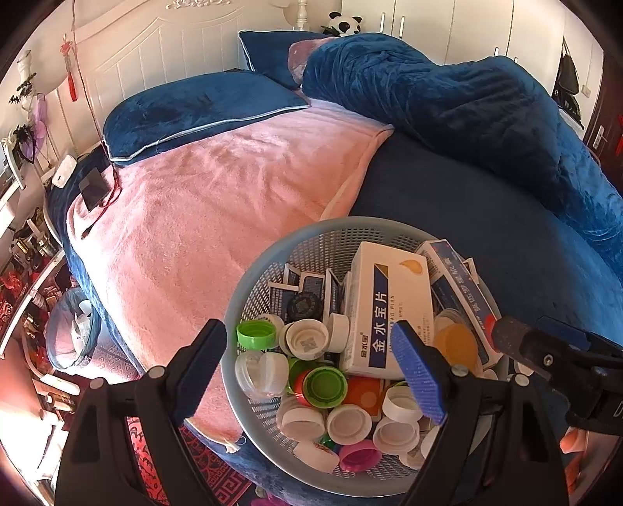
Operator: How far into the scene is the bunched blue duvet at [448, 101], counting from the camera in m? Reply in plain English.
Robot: About 0.482 m.
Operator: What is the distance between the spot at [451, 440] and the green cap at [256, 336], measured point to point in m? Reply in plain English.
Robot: Just about 0.144 m.
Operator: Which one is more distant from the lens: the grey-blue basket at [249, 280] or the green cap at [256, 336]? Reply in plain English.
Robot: The grey-blue basket is further away.
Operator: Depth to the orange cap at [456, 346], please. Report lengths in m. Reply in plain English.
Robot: Somewhere near 0.134 m.
